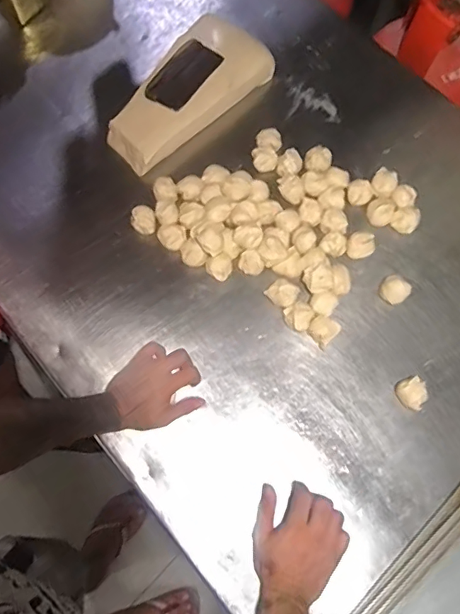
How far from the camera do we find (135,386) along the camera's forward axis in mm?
657

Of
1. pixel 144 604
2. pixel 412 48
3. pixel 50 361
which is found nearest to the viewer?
pixel 50 361

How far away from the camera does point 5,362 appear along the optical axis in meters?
1.00

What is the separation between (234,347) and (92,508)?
2.940 ft

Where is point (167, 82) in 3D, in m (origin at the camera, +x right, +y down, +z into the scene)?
(-0.108, -0.392, 0.843)

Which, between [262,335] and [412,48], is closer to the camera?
[262,335]

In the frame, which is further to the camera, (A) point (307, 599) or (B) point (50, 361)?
(B) point (50, 361)

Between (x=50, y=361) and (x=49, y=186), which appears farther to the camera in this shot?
(x=49, y=186)

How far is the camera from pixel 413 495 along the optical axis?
2.197 ft

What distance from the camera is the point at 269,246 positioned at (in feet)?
2.42

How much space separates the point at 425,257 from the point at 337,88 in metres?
0.37

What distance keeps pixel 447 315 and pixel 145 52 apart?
729 mm

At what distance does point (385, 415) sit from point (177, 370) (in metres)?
0.31

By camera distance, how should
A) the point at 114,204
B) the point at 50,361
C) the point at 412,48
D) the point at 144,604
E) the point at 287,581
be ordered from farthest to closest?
the point at 144,604, the point at 412,48, the point at 114,204, the point at 50,361, the point at 287,581

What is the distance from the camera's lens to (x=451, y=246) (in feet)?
2.54

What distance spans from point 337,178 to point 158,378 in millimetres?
443

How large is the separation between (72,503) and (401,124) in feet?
4.12

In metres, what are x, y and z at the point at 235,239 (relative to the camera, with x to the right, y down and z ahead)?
(0.008, -0.104, 0.743)

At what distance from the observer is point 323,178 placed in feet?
2.59

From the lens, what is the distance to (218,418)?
0.70 meters

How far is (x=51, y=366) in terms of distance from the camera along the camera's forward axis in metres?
0.72

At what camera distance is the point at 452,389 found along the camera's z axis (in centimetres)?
71.4

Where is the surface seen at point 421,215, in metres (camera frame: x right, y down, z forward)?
(0.314, -0.149, 0.792)
